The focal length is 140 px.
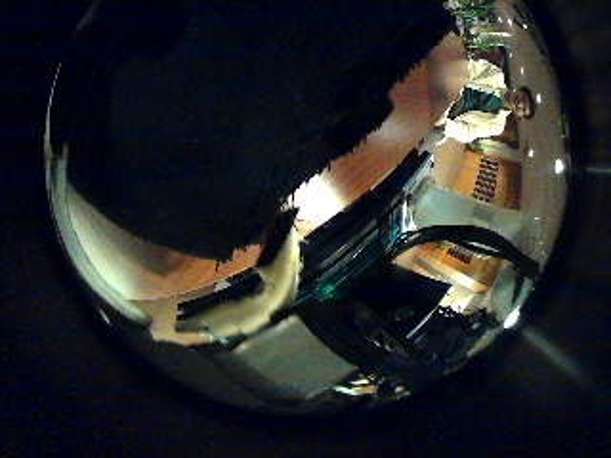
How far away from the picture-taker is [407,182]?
0.700 feet

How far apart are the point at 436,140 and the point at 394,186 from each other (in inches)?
27.22

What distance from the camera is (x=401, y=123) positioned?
3.52 inches

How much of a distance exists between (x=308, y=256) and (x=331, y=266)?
0.128ft

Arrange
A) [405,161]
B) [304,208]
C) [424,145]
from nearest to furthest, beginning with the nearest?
[304,208] → [405,161] → [424,145]

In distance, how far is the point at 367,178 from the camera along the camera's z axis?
0.08 m

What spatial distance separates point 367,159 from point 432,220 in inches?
10.13

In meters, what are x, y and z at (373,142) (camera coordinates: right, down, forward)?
(0.038, -0.007, 0.078)

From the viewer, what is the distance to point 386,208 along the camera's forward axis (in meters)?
0.20

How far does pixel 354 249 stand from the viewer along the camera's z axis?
0.614 feet

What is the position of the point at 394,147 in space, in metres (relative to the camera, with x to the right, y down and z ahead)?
(0.059, -0.005, 0.090)

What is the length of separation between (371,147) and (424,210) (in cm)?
25.0

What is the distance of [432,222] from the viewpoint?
195 millimetres

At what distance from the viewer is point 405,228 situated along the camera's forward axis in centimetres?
23.5

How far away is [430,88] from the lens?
0.354 ft

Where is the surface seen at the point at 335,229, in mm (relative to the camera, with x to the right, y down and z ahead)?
(41, 112, 198)

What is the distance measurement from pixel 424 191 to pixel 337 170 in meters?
0.27

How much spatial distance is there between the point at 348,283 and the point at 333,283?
0.178 feet

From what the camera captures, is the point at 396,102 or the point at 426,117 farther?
the point at 426,117

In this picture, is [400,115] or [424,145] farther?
[424,145]

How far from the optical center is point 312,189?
6.6cm

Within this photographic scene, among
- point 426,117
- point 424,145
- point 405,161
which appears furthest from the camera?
point 424,145
